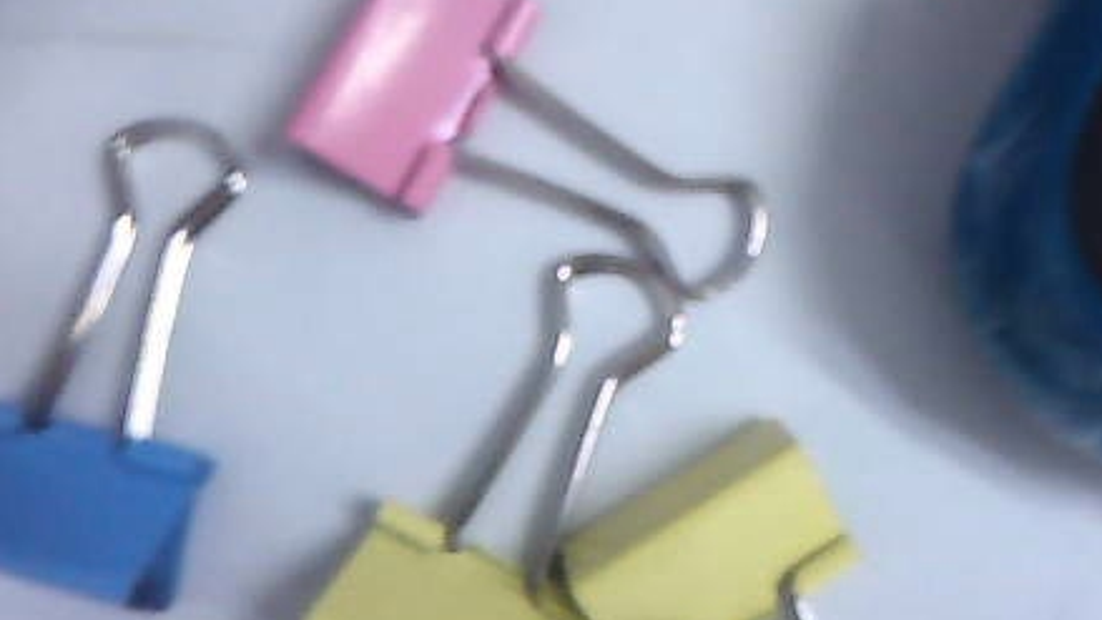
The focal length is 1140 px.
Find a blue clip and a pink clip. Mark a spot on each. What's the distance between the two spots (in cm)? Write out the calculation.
Blue clip: pixel (31, 495), depth ≈ 11.1 cm
Pink clip: pixel (405, 84), depth ≈ 11.6 cm
Difference across the image ≈ 5.4 cm
Depth difference = 11.6 - 11.1 = 0.5 cm
Straight-line distance = sqrt(difference across the image^2 + depth difference^2) = sqrt(5.4^2 + 0.5^2) = 5.4 cm
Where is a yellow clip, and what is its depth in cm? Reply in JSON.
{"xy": [691, 561], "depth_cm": 11.0}
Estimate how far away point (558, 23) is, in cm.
12.5
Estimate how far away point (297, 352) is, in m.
0.120
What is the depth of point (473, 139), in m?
0.122
